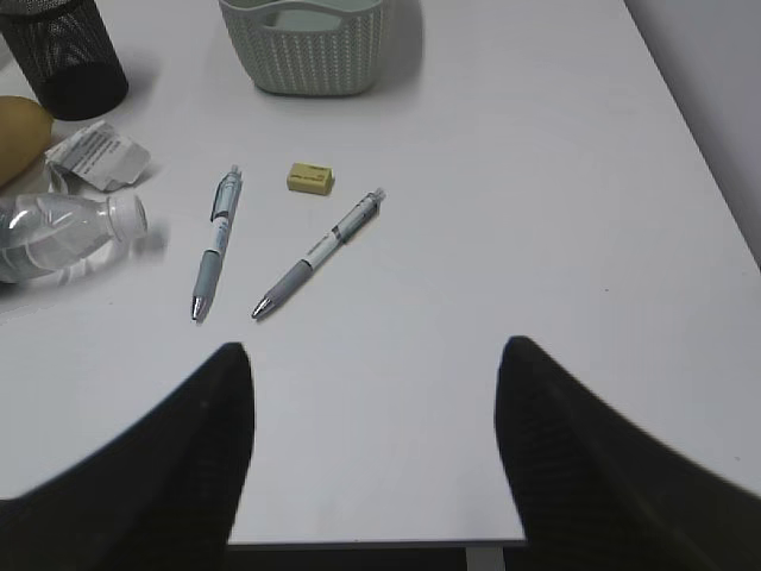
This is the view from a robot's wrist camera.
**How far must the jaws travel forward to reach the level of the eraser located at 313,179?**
34.9 cm ahead.

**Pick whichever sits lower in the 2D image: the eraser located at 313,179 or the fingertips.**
In the 2D image, the fingertips appear lower than the eraser located at 313,179.

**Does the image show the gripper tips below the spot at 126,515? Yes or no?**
No.

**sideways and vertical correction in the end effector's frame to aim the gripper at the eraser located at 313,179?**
In the gripper's own frame, pointing the fingers straight at the eraser located at 313,179 calls for a shift of 4.4 cm to the left and 5.7 cm down.

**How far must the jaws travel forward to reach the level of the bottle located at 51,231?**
26.9 cm ahead.

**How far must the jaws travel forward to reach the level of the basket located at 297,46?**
42.2 cm ahead.

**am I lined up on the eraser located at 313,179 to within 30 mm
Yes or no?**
no

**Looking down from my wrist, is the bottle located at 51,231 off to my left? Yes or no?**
yes

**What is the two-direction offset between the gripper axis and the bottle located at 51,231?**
Move the gripper 21.0 cm to the left and 6.9 cm down.

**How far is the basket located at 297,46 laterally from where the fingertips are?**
It's 5.8 cm to the left.

